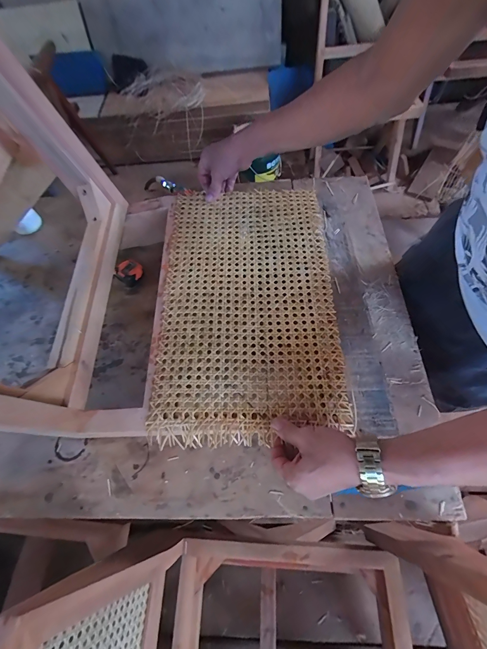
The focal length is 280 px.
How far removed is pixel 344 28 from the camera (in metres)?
1.628

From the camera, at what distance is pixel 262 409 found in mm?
412

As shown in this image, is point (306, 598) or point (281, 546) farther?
point (306, 598)

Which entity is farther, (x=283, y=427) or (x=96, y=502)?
(x=96, y=502)

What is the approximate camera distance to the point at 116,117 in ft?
5.458

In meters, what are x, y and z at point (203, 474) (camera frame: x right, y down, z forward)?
(-0.068, 0.258, 0.486)

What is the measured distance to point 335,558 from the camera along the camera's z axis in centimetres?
61.5

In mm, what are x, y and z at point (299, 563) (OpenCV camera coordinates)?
(123, 523, 618)

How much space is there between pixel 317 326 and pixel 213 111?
1.982 metres

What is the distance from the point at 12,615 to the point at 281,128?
72.6 centimetres

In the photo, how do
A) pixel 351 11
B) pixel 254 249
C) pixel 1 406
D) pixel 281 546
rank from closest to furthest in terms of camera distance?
pixel 1 406, pixel 254 249, pixel 281 546, pixel 351 11

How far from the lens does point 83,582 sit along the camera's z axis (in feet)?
1.270

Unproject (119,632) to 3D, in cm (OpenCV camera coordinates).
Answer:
(-19.1, 47.4, 43.5)

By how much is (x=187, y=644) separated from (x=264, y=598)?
0.181 m

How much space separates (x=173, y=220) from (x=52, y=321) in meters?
0.354

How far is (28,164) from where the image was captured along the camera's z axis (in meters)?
0.461

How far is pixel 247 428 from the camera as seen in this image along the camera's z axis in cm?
39.9

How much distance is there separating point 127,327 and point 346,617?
1.118 metres

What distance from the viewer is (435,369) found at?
0.599 m

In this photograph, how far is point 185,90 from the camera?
1849 millimetres

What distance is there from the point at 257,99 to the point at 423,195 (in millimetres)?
1240

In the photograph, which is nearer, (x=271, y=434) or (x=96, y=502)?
(x=271, y=434)

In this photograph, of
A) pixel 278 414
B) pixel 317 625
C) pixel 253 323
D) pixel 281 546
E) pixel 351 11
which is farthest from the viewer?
pixel 351 11
